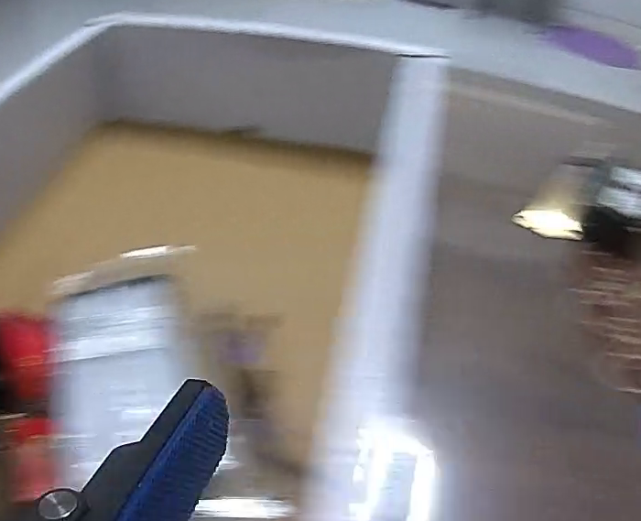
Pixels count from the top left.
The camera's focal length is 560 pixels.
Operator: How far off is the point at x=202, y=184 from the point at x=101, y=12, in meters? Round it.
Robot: Straight line: 2.43 m.
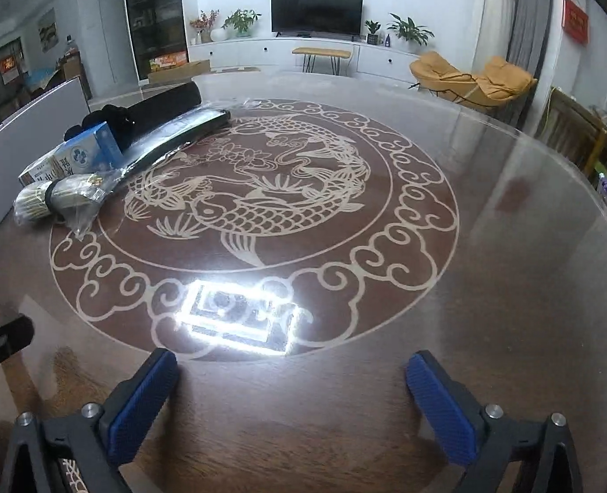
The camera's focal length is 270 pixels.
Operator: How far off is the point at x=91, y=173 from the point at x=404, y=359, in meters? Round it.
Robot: Straight line: 0.27 m.
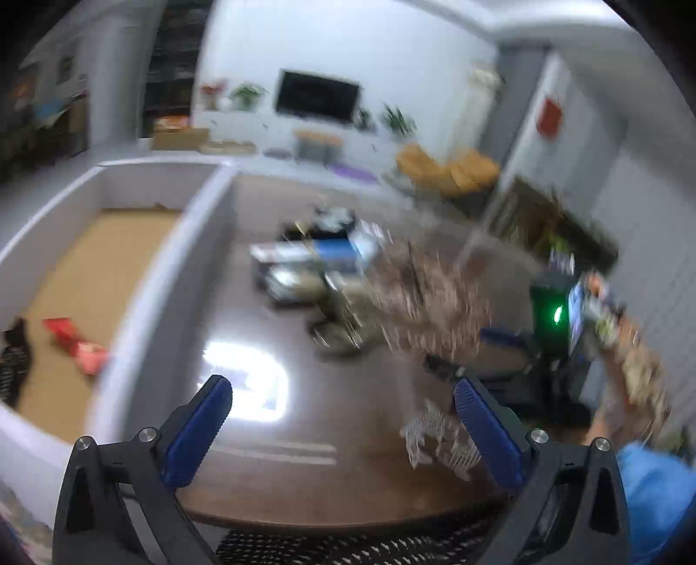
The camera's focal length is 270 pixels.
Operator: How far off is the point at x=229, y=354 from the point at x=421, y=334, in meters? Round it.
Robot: Straight line: 0.28 m.
